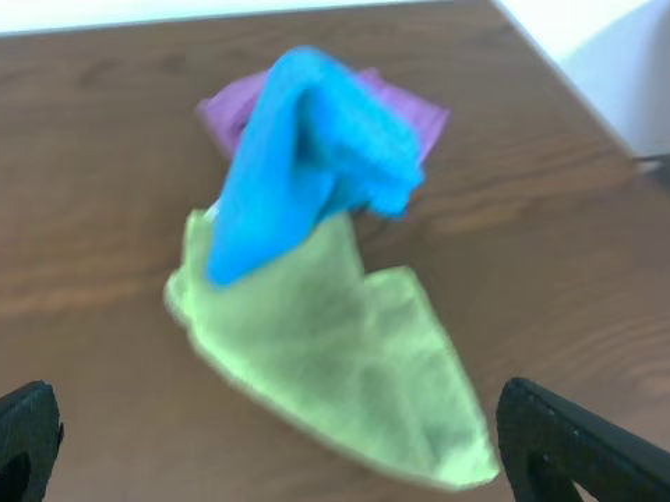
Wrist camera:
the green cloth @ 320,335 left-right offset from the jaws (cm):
right 3
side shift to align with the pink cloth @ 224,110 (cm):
left 5
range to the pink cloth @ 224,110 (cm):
43
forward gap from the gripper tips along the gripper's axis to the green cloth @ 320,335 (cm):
20
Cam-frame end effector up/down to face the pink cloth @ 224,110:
up
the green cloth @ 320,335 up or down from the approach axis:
down
